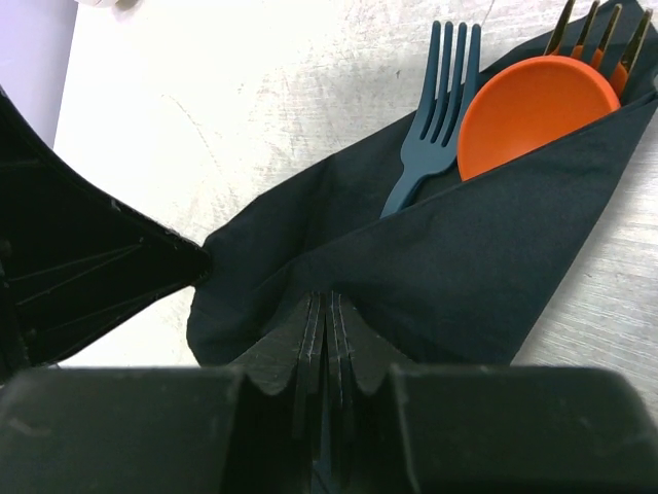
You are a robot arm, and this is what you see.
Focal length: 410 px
Relative to the gripper, the teal fork @ (x=428, y=154) is on the right.
The photo places the orange spoon @ (x=535, y=103) at a depth of 4in.
The lateral correction needed for the orange fork @ (x=622, y=70) is to the right.
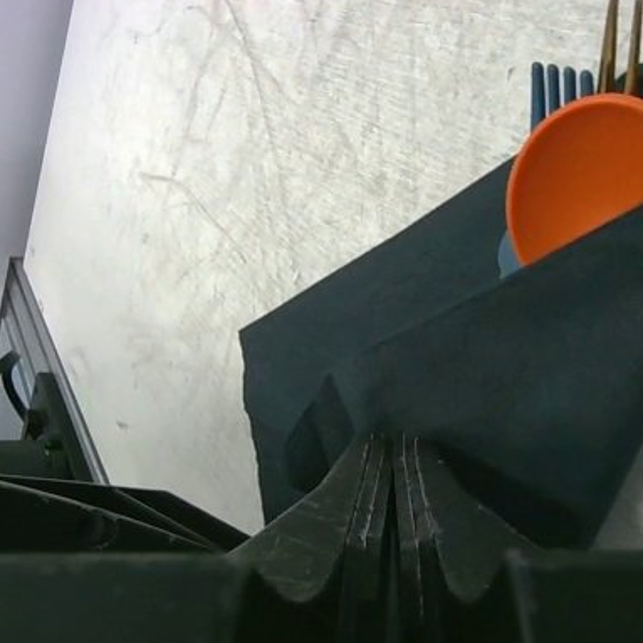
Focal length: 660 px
Relative to the gripper, the orange spoon bowl @ (x=600, y=167) is on the right.
The photo places the orange spoon bowl @ (x=600, y=167) at a depth of 5in.
The lateral correction needed for the paper napkin @ (x=533, y=376) is to the right.
